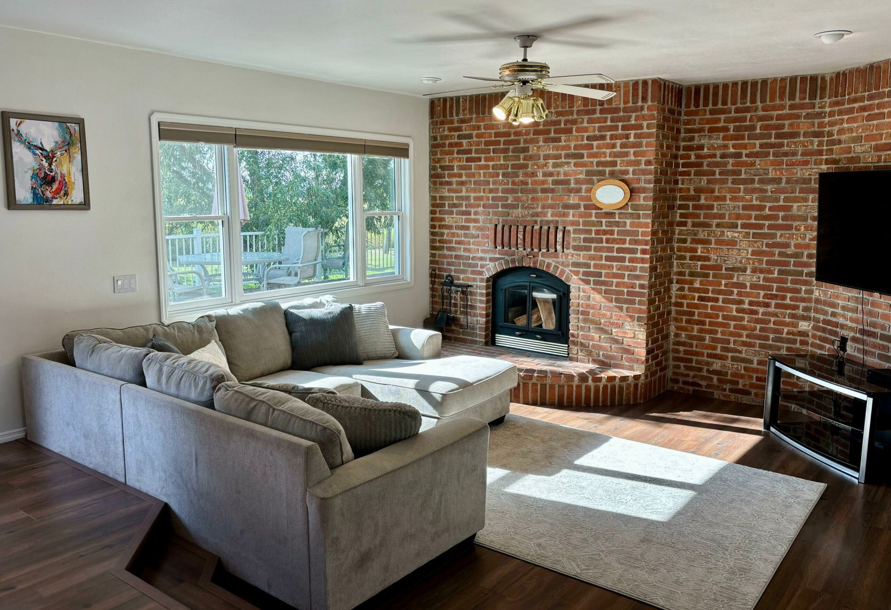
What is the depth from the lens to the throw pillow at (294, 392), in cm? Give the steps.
Edge pixels: (242, 381), (336, 394)
Physical size parallel to the image plane ≈ 40.2 cm
Size in the image = √((336 − 242)² + (394 − 381)²) = 95 px
Focal length ≈ 710 px
Distance from the camera = focal length × physical size / size in the image = 710 × 40.2 / 95 = 300.4 cm
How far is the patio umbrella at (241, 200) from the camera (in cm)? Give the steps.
Edge pixels: (240, 172), (240, 223)
Physical size parallel to the image plane ≈ 37.2 cm
Size in the image = 223 − 172 = 51 px
Distance from the camera = focal length × physical size / size in the image = 710 × 37.2 / 51 = 517.9 cm
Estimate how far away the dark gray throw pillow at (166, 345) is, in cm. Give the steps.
Edge pixels: (148, 341), (182, 353)
Physical size parallel to the image plane ≈ 19.6 cm
Size in the image = √((182 − 148)² + (353 − 341)²) = 36 px
Distance from the camera = focal length × physical size / size in the image = 710 × 19.6 / 36 = 386.6 cm
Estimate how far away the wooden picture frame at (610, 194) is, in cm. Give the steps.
Edge pixels: (590, 194), (630, 194)
Physical size parallel to the image plane ≈ 31.5 cm
Size in the image = 630 − 590 = 40 px
Distance from the camera = focal length × physical size / size in the image = 710 × 31.5 / 40 = 559.1 cm
